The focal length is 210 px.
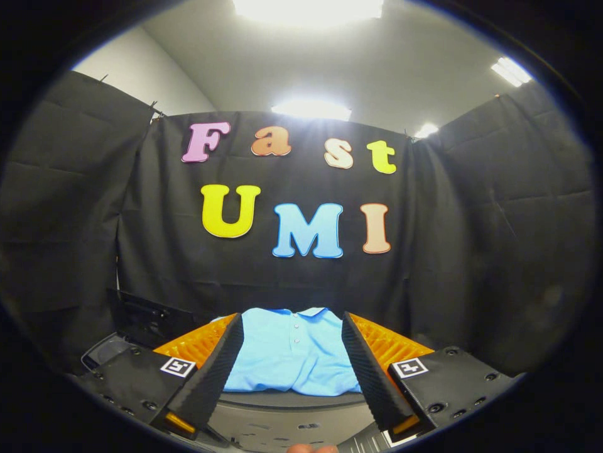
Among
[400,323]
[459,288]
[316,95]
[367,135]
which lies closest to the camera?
[459,288]

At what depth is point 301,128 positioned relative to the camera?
3.645 ft

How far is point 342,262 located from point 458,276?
583mm

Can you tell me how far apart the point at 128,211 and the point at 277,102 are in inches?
87.34

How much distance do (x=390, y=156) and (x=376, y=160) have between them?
107 millimetres

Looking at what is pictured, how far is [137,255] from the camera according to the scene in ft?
2.664

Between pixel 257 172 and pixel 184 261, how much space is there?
26.06 inches

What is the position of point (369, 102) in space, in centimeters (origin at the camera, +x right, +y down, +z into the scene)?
(80.7, -169.7, 192.1)

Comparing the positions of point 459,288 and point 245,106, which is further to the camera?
point 245,106

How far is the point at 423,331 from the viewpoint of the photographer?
2.442 ft

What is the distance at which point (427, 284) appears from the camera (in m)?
0.836

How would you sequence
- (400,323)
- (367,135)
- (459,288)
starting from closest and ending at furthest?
(459,288) < (400,323) < (367,135)

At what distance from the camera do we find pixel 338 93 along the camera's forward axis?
1.860 meters

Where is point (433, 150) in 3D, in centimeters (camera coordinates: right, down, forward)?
(73.2, -49.1, 89.9)

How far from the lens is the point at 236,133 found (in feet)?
3.518

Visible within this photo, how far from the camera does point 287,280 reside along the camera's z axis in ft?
3.266

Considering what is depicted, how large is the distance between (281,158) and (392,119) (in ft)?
6.749

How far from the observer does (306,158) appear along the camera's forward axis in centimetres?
107.6

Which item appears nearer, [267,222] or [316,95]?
[267,222]

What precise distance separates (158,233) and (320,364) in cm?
102.7

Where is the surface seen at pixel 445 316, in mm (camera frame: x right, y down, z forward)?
(645, 446, 664)

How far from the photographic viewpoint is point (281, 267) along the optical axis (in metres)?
1.005

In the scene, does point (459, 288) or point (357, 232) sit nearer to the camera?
point (459, 288)
